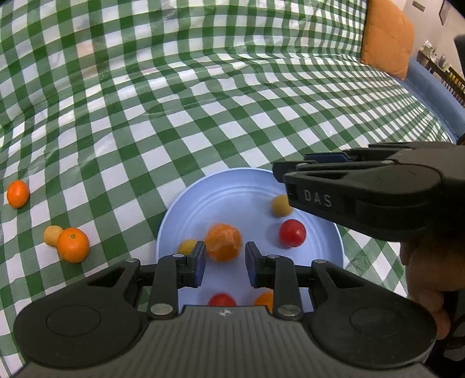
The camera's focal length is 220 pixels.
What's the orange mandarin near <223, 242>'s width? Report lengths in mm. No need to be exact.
About 36 mm.
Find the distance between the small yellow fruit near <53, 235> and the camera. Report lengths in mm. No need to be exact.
About 184 mm.
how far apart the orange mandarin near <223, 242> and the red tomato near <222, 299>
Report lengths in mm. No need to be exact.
About 55 mm.
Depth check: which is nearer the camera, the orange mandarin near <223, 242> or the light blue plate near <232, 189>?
The orange mandarin.
